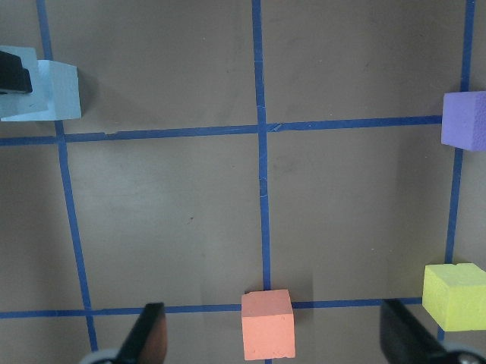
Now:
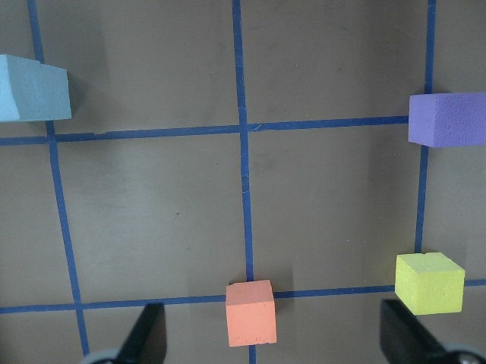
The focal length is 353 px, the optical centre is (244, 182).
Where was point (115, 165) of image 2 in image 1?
[127, 167]
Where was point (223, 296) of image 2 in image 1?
[238, 305]
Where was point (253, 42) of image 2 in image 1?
[273, 35]
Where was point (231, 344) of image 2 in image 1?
[246, 358]
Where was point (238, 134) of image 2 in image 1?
[256, 135]
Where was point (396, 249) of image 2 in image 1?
[425, 259]
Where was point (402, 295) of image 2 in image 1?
[431, 309]
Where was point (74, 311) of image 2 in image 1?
[84, 317]
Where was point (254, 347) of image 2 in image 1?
[271, 361]
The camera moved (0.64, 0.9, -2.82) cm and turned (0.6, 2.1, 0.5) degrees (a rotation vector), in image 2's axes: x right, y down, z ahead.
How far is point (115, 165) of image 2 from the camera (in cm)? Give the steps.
In image 1: (127, 167)
Lens distortion: small
With the camera's turn undone = (127, 167) rotated by (-0.6, -2.1, -0.5) degrees = (112, 172)
Parallax in y = 172 - 165 = 7 px, too small to triangulate
Estimated depth: about 45.7 cm
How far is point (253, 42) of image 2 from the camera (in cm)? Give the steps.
In image 1: (273, 35)
Lens distortion: small
With the camera's turn undone = (273, 35) rotated by (-0.6, -2.1, -0.5) degrees = (259, 39)
Parallax in x = 259 - 253 = 6 px, too small to triangulate
Estimated depth: about 42.9 cm
